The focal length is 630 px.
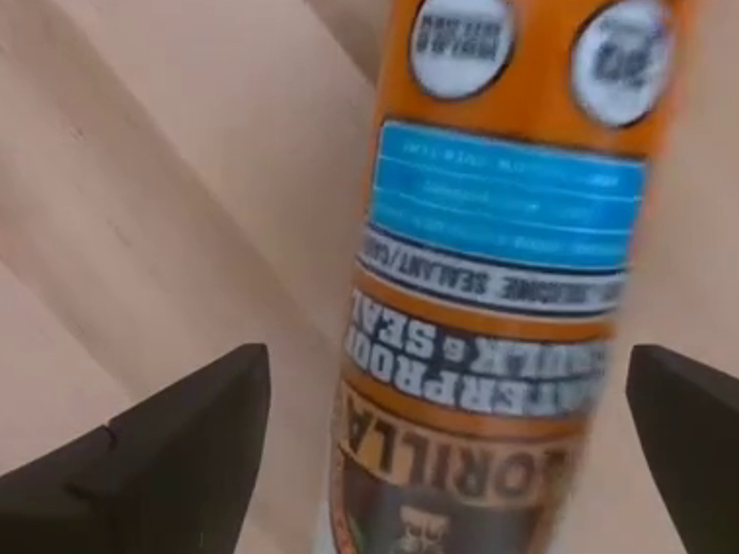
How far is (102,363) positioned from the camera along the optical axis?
15.7cm

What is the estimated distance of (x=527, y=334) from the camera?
0.091m

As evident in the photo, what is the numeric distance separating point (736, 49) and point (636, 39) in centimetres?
6.0

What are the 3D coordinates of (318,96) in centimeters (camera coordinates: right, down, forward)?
(-1.1, -3.8, 13.4)

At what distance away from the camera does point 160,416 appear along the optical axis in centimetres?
7.7

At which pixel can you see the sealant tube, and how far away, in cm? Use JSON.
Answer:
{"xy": [507, 219], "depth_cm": 8.7}

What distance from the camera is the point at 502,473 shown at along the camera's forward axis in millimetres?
97

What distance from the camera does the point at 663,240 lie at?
0.136 meters

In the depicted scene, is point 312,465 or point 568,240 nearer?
point 568,240

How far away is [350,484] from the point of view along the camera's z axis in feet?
0.348

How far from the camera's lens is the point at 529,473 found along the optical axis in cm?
9.8

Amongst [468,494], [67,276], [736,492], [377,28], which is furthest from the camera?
[67,276]

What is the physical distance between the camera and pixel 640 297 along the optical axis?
0.461 feet

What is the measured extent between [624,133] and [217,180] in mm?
89

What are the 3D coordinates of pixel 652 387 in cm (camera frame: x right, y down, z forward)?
(4.4, 1.7, 9.7)

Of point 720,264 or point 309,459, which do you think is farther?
point 309,459

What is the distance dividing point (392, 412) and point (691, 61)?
0.094 m

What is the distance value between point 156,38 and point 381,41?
47mm
